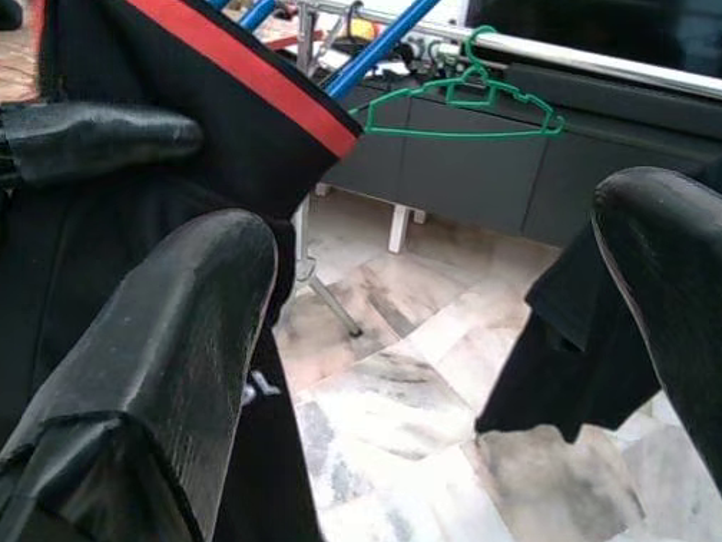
Straight-line distance, the spot at pixel (320,151) to the spot at pixel (347,440) in metres? Return JSON.
Answer: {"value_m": 0.939}
How far away does the spot at pixel (249,88) sit from the point where this was shot in metres? Return JSON.
Answer: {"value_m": 0.274}
Checking: how far is the spot at pixel (228,258) from my camera right now in metres? Return JSON.
Answer: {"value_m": 0.079}
